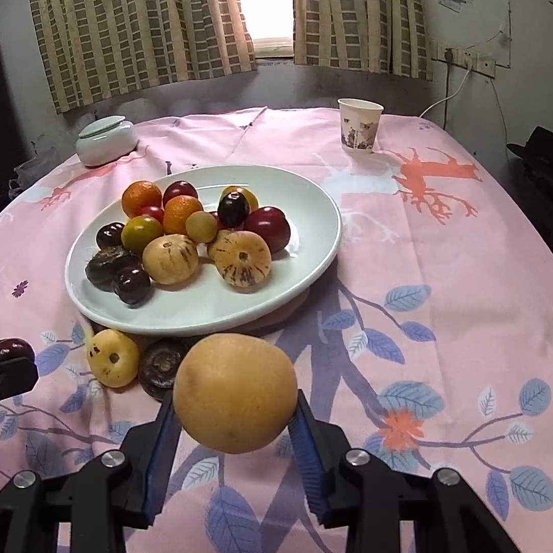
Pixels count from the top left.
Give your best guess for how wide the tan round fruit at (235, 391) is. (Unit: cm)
4.1
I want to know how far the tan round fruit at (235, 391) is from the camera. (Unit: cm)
9.1
